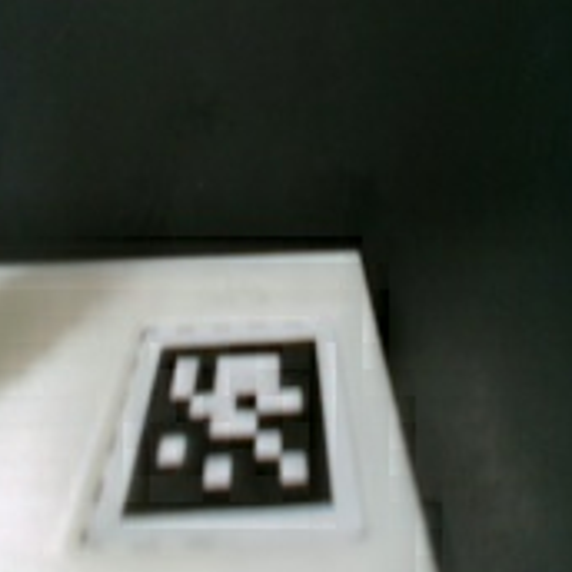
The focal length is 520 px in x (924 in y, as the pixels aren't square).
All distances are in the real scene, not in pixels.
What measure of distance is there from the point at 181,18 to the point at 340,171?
0.096ft

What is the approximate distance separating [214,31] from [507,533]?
0.075 meters

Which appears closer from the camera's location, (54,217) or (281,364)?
(281,364)

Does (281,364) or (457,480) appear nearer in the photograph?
(281,364)

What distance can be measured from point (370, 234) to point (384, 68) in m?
0.016

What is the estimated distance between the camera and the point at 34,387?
65mm

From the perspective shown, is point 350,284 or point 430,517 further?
point 430,517

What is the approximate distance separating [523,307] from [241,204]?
50mm

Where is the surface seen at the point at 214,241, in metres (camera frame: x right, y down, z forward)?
(-0.012, -0.004, 0.090)

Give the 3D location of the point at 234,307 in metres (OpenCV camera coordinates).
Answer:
(-0.007, 0.002, 0.075)

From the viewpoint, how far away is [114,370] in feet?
0.219

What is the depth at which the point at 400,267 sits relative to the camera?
0.091 metres

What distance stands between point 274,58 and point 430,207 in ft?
0.098

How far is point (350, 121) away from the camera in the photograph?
8.6 cm

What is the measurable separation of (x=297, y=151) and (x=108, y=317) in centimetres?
3.3

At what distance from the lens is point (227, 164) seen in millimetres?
87

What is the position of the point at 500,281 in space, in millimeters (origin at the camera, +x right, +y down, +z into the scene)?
(37, -1, 91)

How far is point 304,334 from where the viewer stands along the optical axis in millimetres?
71

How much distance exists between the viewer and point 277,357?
6.8 centimetres

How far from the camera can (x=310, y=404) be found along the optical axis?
62 mm

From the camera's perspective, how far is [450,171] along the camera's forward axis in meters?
0.088
